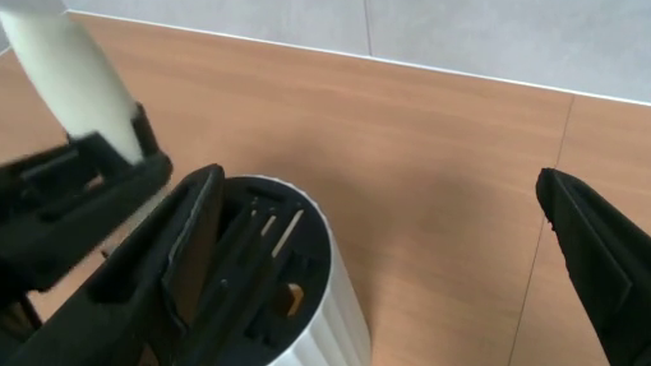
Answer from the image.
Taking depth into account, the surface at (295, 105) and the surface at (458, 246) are 35.0 centimetres apart.
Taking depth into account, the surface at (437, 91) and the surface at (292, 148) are 23.4 centimetres apart.
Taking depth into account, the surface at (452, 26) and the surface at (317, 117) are 23.4 centimetres apart.
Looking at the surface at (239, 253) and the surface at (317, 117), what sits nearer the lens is the surface at (239, 253).
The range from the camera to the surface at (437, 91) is 62.5 centimetres.
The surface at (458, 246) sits 45.4 centimetres from the camera.
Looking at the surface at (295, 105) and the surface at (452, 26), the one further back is the surface at (295, 105).
